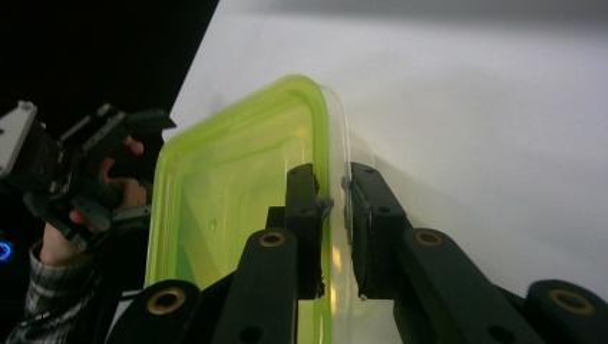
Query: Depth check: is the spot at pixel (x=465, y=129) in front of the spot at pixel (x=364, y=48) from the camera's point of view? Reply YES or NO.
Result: YES
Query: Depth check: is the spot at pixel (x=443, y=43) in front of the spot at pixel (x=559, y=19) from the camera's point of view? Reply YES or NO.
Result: NO
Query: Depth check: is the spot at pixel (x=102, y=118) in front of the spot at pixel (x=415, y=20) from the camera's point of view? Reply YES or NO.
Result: NO
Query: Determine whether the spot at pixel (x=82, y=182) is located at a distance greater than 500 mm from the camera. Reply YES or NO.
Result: NO
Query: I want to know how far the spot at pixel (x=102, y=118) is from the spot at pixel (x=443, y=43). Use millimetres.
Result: 297
